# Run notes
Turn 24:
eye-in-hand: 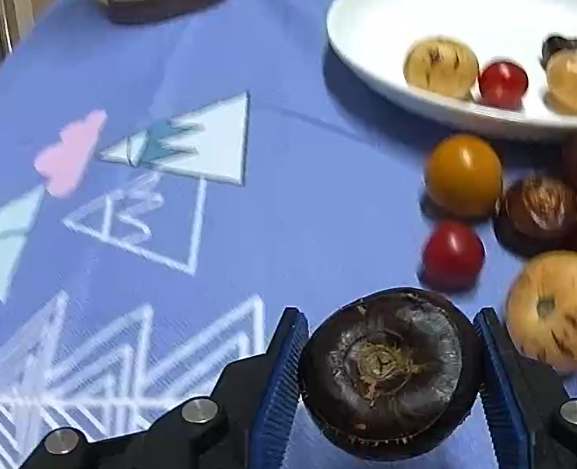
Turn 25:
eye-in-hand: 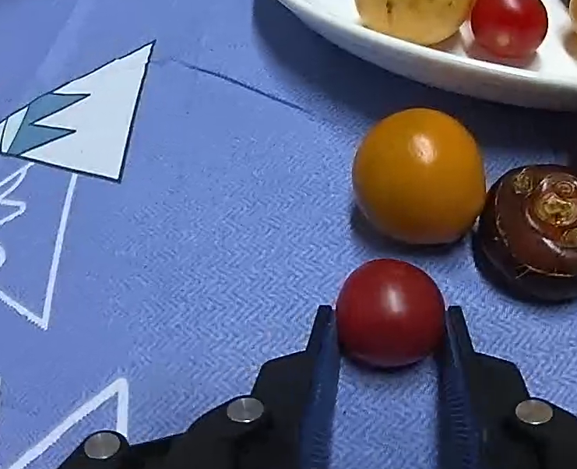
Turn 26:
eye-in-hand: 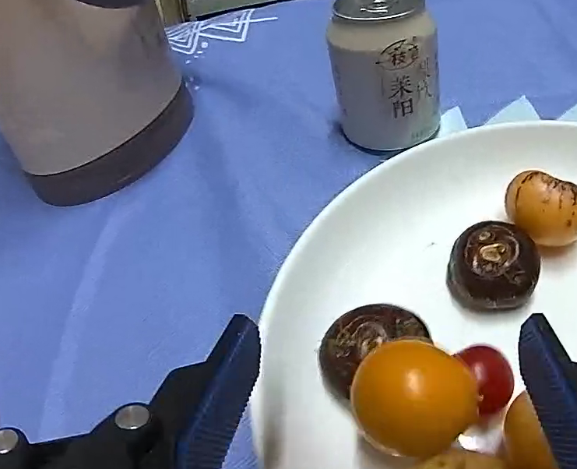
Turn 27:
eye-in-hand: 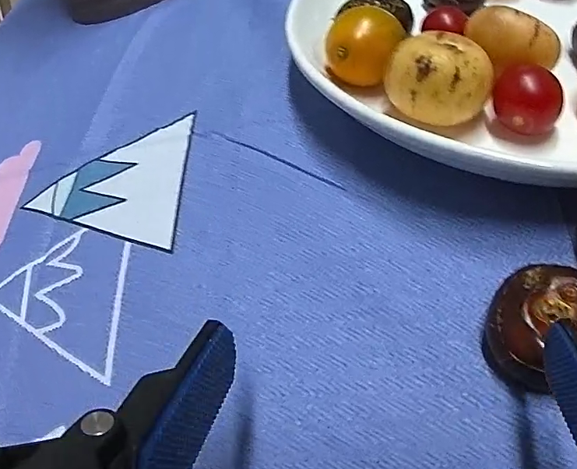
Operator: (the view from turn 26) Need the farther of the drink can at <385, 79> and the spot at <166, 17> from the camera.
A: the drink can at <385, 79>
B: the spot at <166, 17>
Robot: B
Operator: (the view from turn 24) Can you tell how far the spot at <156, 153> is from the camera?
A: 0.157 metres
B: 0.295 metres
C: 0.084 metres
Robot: B
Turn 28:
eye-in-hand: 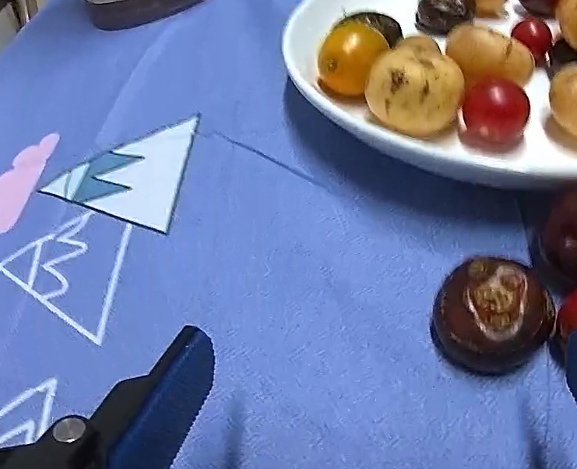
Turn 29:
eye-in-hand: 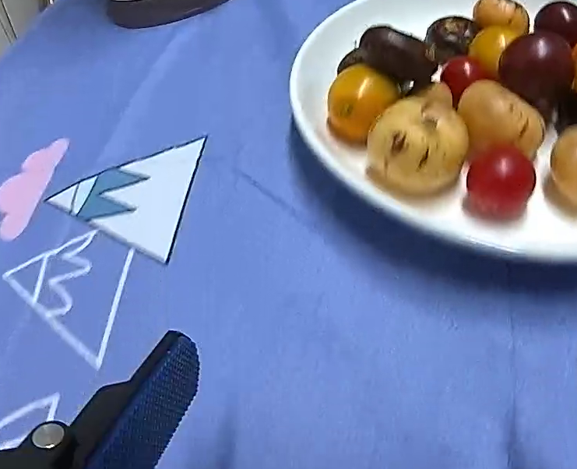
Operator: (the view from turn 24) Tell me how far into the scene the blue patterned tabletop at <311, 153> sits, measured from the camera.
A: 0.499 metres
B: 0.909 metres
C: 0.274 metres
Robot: C
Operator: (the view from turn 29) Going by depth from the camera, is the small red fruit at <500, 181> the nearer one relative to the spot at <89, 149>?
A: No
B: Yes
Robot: B
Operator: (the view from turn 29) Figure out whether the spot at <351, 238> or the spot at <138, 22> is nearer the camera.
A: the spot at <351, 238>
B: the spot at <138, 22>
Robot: A
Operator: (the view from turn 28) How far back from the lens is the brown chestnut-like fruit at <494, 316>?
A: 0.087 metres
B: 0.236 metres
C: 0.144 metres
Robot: C
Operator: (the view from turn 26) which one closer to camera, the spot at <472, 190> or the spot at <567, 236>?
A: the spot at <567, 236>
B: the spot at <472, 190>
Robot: A
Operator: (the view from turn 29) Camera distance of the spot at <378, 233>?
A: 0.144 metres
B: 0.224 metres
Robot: B
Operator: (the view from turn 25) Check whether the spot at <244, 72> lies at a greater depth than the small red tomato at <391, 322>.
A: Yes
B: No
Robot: A
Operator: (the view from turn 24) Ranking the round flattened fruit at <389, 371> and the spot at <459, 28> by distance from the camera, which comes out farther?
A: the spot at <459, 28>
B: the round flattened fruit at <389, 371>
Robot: A
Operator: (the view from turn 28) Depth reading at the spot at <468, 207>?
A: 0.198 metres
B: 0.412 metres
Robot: A
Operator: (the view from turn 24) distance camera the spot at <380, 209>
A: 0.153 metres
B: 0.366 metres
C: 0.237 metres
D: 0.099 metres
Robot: C
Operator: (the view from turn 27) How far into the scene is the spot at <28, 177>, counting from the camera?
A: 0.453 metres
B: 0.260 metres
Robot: B
